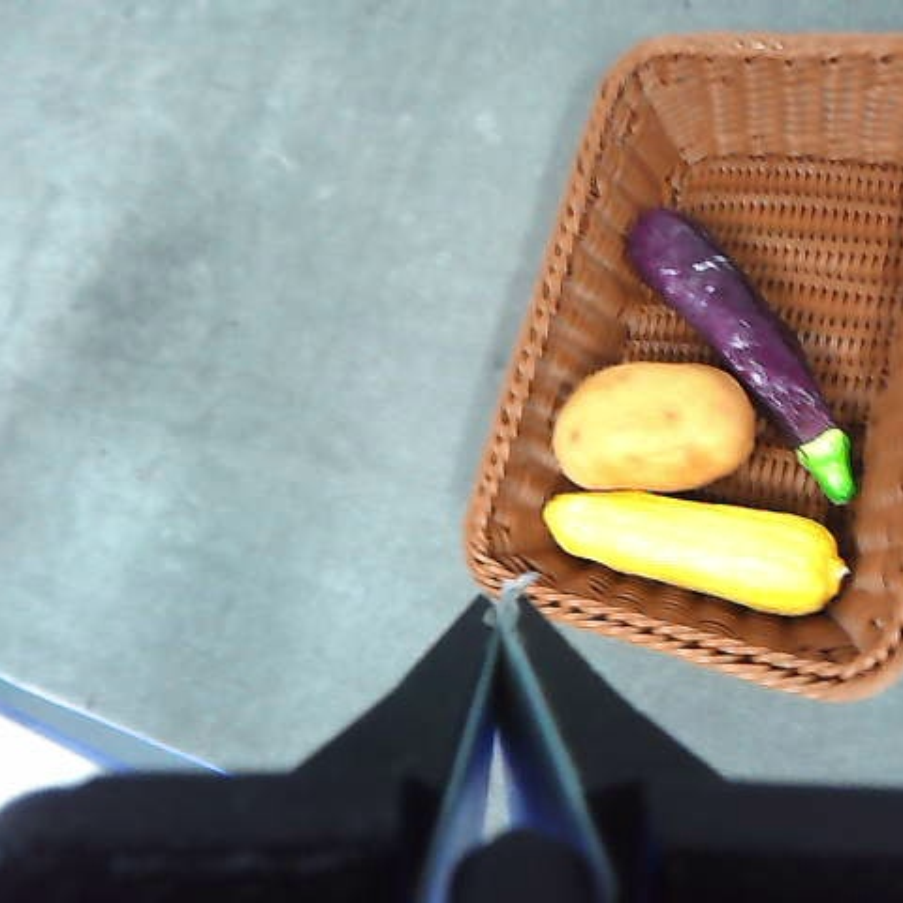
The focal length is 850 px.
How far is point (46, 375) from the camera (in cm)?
60.1
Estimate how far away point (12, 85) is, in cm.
70.8
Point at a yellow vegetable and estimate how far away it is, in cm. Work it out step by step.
Location: (774, 563)
Edge pixels: (545, 516), (842, 575)
Apparent size = sqrt((842 - 545)^2 + (575 - 516)^2) = 303 px
True size: about 13.3 cm
Depth = focal length * true size / apparent size = 850 * 13.3 / 303 = 37.3 cm
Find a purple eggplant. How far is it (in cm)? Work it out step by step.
Location: (678, 258)
Edge pixels: (642, 215), (849, 461)
Apparent size = sqrt((849 - 642)^2 + (461 - 215)^2) = 322 px
True size: about 15.5 cm
Depth = focal length * true size / apparent size = 850 * 15.5 / 322 = 40.9 cm
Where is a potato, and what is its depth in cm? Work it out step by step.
Location: (661, 427)
Edge pixels: (555, 427), (755, 427)
Apparent size = 755 - 555 = 200 px
True size: about 8.9 cm
Depth = focal length * true size / apparent size = 850 * 8.9 / 200 = 37.8 cm
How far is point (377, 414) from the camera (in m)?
0.502
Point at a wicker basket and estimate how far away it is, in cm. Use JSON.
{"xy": [849, 164], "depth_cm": 43.4}
